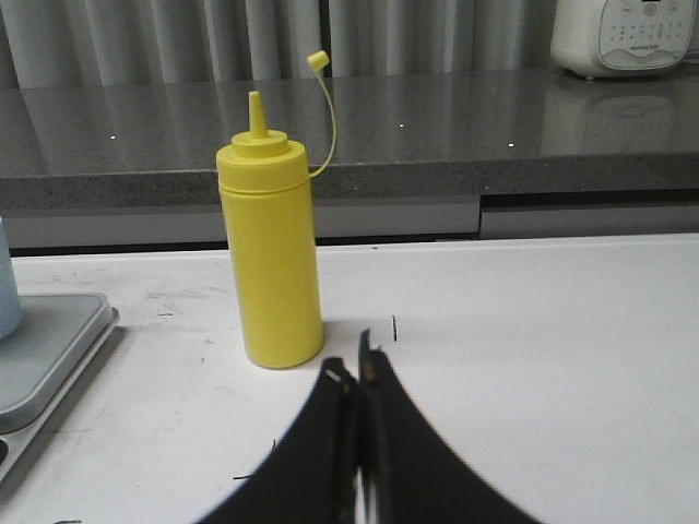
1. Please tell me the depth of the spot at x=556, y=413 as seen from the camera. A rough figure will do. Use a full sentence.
The distance between the lens and the spot at x=556, y=413 is 0.36 metres.
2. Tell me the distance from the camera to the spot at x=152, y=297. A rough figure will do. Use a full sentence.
The spot at x=152, y=297 appears at a camera distance of 0.52 metres.
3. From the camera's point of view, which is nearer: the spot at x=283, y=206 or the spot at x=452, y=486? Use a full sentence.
Of the spot at x=283, y=206 and the spot at x=452, y=486, nearest the camera position is the spot at x=452, y=486.
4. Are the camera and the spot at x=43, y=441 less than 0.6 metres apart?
yes
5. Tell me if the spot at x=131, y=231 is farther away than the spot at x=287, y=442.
yes
